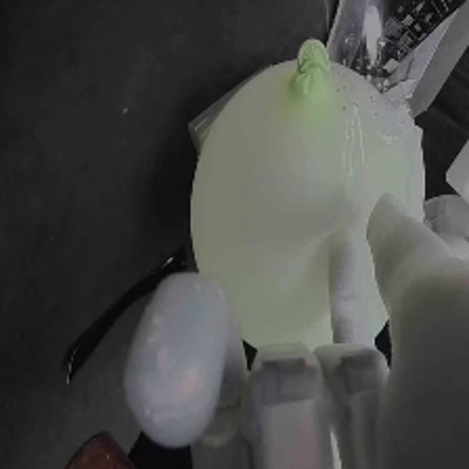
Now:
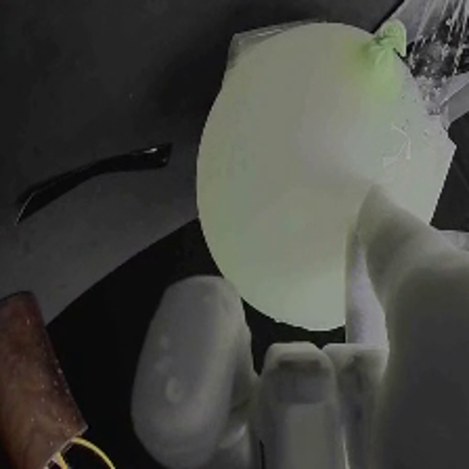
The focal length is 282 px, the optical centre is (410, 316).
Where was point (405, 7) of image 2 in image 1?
[342, 5]
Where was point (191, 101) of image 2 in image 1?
[182, 202]
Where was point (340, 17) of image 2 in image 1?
[285, 51]
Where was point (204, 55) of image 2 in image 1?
[175, 157]
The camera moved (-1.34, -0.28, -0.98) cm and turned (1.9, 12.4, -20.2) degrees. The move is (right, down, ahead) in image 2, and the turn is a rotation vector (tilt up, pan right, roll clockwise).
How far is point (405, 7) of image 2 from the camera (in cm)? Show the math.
Same point in image 1: (342, 5)
Lens distortion: too large to triangulate
Estimated depth ≈ 16.4 cm
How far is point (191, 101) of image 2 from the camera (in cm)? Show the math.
Same point in image 1: (182, 202)
Lens distortion: too large to triangulate
Estimated depth ≈ 13.1 cm
